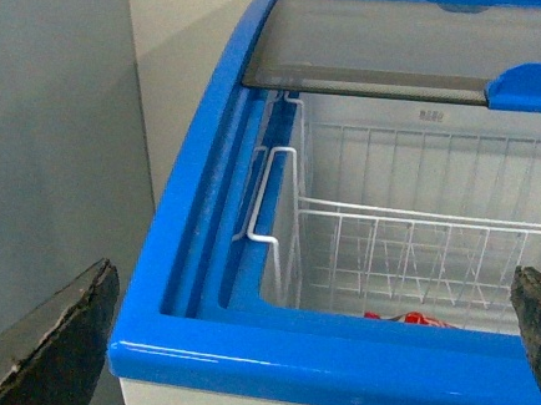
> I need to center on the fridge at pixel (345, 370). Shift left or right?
right
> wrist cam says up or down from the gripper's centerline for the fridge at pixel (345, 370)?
The gripper should go down.
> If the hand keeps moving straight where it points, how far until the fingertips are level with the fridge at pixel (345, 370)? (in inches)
Around 2.8 inches forward.
